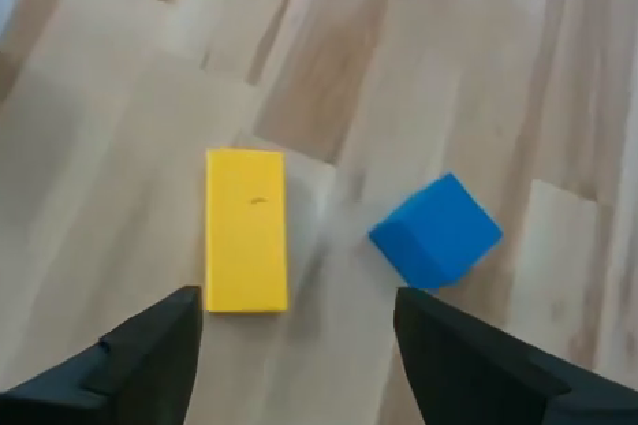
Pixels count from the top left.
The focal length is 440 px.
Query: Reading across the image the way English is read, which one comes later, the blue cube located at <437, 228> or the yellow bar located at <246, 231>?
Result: the blue cube
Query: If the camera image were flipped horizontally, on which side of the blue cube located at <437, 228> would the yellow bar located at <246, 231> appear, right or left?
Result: right
